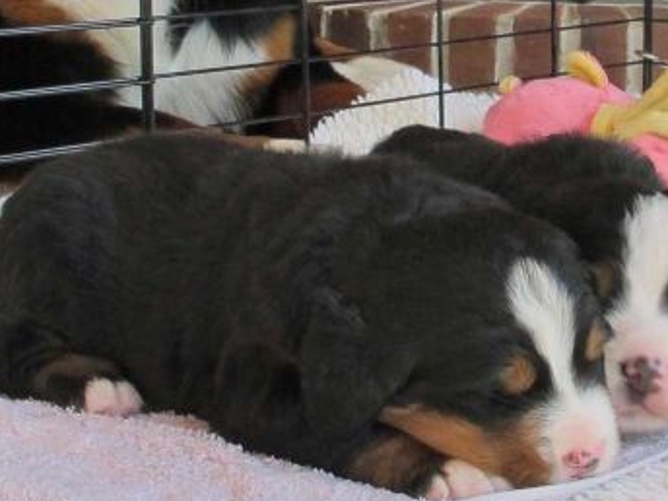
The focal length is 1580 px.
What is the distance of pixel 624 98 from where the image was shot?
9.64 feet

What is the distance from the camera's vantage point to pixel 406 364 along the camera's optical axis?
1404mm

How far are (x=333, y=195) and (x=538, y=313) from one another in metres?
0.29

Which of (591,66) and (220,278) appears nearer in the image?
(220,278)

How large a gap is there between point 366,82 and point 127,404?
1.79 m

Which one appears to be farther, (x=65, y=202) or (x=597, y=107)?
(x=597, y=107)

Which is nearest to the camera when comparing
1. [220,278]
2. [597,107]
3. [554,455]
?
[554,455]

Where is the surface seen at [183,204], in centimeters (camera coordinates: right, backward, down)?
(-17, -178, -5)

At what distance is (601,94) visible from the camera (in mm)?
2856

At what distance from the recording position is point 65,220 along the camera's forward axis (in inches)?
71.1

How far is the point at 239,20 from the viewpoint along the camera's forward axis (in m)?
3.08

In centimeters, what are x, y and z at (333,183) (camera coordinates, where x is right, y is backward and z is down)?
(0, -164, -7)

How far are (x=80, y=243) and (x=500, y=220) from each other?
1.75 ft

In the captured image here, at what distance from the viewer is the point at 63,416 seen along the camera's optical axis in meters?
1.68

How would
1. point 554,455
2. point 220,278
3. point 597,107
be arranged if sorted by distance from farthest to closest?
point 597,107, point 220,278, point 554,455

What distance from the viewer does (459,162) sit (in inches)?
77.4

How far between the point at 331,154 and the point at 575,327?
0.48m

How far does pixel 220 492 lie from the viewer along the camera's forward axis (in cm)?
145

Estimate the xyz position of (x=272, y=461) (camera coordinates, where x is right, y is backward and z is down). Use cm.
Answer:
(-6, -152, 20)

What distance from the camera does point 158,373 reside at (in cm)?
171

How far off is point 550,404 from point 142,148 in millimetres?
704

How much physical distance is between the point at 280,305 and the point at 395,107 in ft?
5.52

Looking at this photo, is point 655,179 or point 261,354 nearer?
point 261,354
